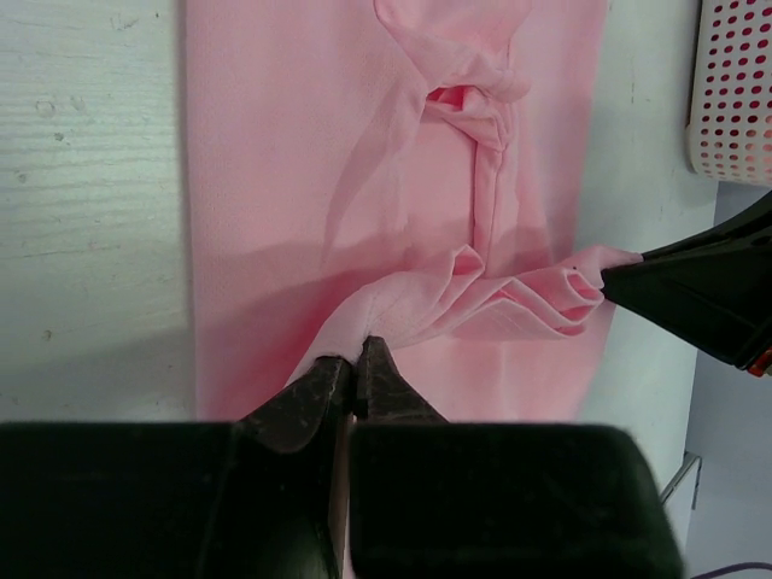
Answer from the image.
1. Compute the distance along the gripper's forward axis from the finger tips to the white lattice basket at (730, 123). Answer in cm.
29.5 centimeters
2. How far apart sideways are the gripper tips and the pink cloth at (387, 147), and in what direction (cm)?
Right: 0.9 centimeters
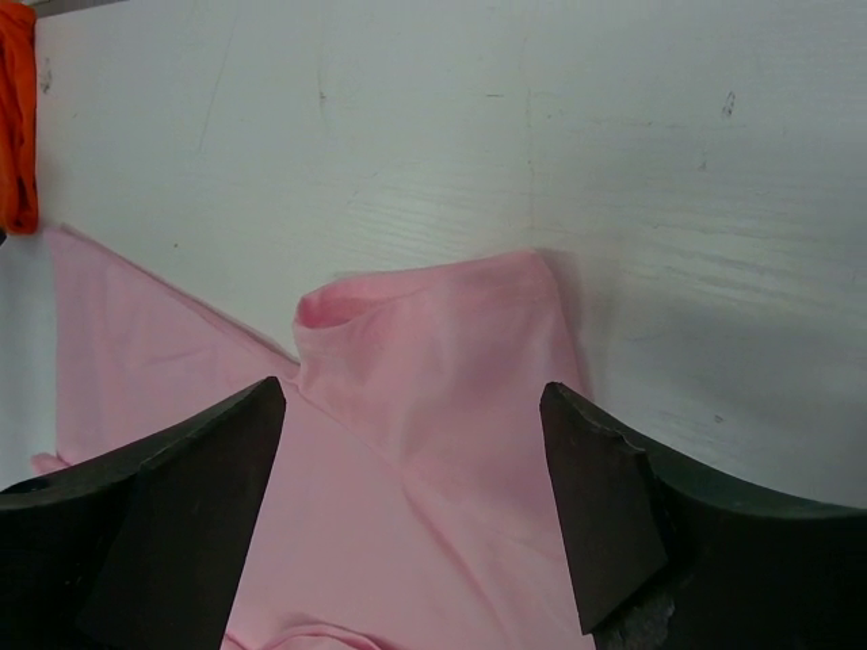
3. Compute the distance along the gripper's forward axis from the finger tips to the pink cloth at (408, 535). Answer in cm.
0.9 centimeters
4. How far apart sideways are the gripper tips and the pink cloth, and in what direction (cm)?
Left: 0.7 centimeters
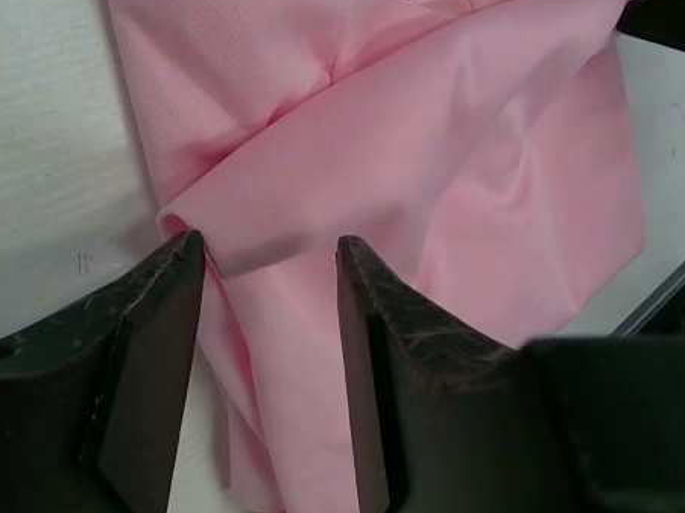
5. Compute the distance along the gripper's forward axis from the finger tips to the pink cloth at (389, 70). Answer in cm.
6.7 centimeters
6. How far apart sideways are the gripper tips and the pink cloth, and in what direction (cm)?
Right: 3.7 centimeters
